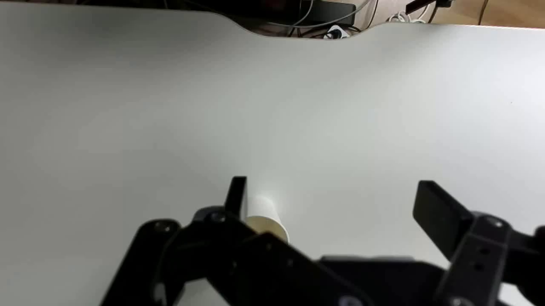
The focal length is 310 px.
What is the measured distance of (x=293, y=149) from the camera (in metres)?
0.513

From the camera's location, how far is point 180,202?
0.526 m

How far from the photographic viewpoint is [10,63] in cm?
46.1

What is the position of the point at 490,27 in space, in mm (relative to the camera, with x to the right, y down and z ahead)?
(334, -196, 483)

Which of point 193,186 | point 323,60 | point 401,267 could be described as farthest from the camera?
point 193,186

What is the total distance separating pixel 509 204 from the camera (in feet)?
1.820

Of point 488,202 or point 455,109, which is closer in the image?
point 455,109

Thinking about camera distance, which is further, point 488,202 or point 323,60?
point 488,202

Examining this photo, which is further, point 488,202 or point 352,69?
point 488,202

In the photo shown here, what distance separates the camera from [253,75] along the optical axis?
1.580ft

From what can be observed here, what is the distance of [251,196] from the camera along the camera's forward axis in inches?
20.81

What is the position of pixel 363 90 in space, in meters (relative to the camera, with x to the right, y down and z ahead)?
(0.142, -0.101, 0.496)

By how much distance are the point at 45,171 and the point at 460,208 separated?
0.581 meters

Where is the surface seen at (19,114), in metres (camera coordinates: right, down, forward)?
(-0.390, -0.061, 0.480)

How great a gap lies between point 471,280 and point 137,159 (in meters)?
0.506

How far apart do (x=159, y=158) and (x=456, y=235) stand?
18.17 inches

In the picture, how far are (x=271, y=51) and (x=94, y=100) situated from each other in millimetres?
281

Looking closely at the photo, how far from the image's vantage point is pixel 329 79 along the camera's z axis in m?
0.489

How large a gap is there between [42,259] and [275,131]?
18.16 inches

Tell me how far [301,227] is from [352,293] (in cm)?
48.6

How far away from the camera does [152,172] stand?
0.512m

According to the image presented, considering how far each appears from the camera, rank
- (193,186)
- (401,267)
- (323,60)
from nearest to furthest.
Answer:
(401,267)
(323,60)
(193,186)

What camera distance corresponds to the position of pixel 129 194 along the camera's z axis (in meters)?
0.519
